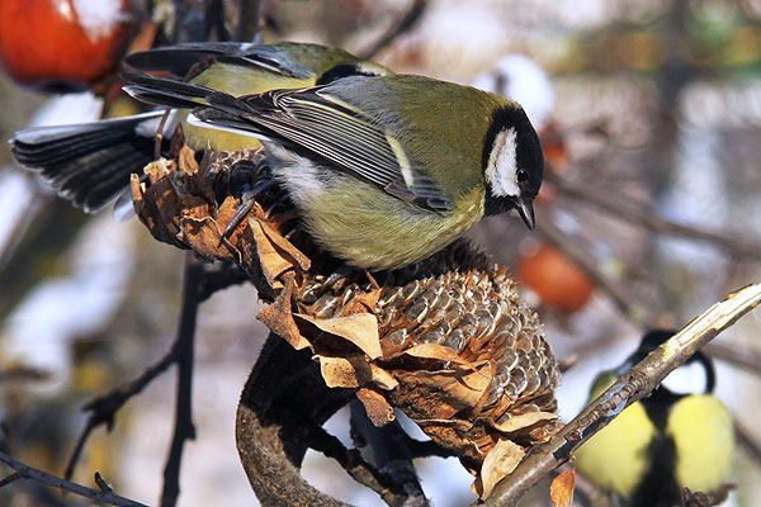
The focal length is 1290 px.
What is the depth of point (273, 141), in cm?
38.1
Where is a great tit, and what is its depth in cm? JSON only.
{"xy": [379, 159], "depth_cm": 40.5}
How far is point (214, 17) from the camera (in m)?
0.439
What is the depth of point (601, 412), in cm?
31.5
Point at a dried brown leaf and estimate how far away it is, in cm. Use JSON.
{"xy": [442, 391], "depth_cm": 33.2}
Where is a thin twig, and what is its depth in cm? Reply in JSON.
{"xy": [113, 406], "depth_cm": 41.9}
